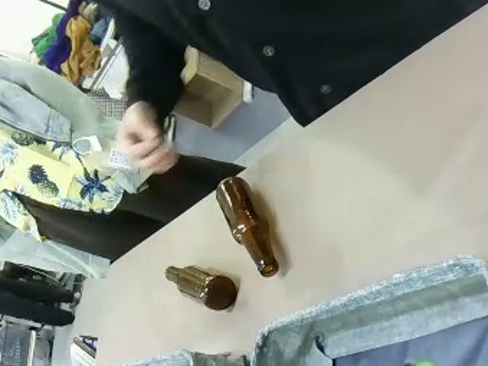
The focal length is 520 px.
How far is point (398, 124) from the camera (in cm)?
57.1
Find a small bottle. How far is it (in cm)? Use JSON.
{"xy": [233, 192], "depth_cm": 75.6}
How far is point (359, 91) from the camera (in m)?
0.647
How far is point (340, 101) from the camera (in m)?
0.699
